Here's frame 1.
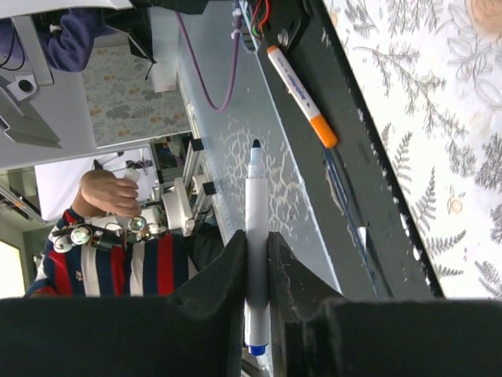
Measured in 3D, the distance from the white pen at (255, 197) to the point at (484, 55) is 5.7 inches.
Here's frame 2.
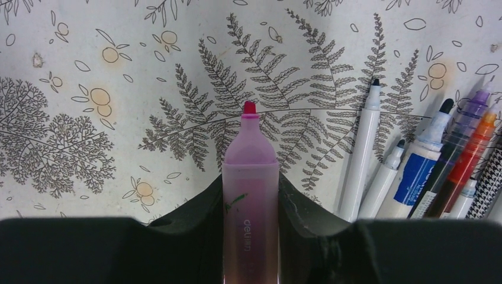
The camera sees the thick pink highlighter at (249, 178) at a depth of 4.3 inches.
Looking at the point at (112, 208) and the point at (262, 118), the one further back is the point at (112, 208).
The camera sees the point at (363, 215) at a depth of 6.2 inches.
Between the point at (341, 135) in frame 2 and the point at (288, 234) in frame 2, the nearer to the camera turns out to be the point at (288, 234) in frame 2.
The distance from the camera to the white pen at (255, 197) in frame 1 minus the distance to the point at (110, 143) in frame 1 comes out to -80.3 inches.
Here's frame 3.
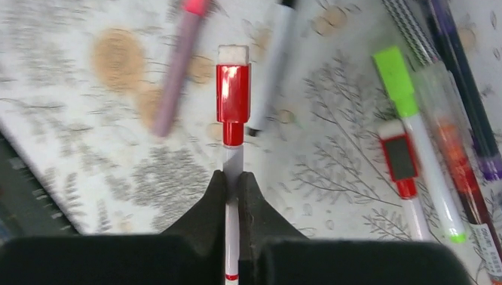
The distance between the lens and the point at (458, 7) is 6.2 inches.
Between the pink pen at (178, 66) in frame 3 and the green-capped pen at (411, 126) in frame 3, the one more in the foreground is the green-capped pen.
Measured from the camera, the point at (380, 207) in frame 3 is 7.3 inches away.
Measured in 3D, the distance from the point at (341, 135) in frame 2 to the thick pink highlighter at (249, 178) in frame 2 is 2.5 inches.
